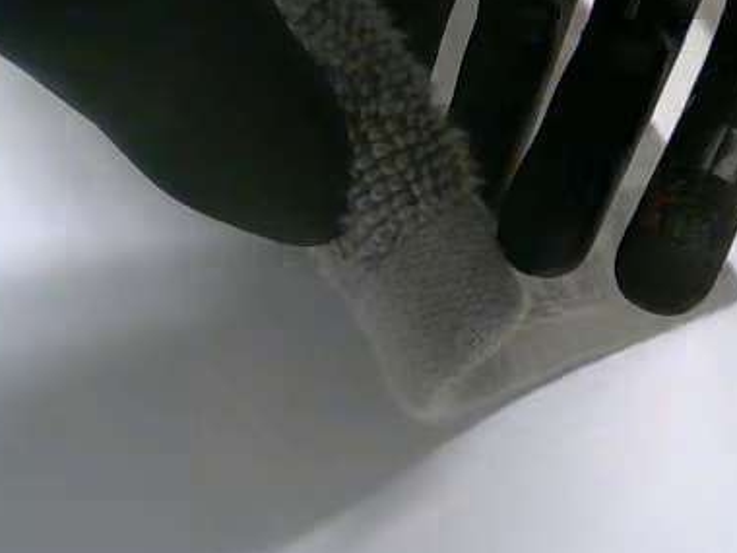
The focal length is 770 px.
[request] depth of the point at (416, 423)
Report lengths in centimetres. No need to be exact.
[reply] 24
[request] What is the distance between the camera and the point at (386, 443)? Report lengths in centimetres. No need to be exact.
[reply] 23
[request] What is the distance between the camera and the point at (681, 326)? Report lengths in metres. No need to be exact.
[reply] 0.34
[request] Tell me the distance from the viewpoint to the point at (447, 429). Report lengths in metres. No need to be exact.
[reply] 0.24
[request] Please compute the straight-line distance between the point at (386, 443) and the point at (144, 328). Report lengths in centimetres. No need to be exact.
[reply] 8
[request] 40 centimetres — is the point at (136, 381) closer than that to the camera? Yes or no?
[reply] yes
